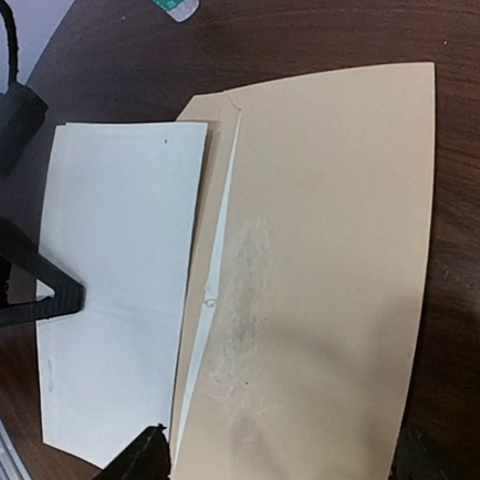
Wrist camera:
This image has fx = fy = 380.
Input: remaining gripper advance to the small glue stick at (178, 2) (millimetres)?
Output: ~215 millimetres
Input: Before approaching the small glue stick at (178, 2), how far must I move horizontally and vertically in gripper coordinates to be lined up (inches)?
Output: 2.9 inches left; 6.3 inches up
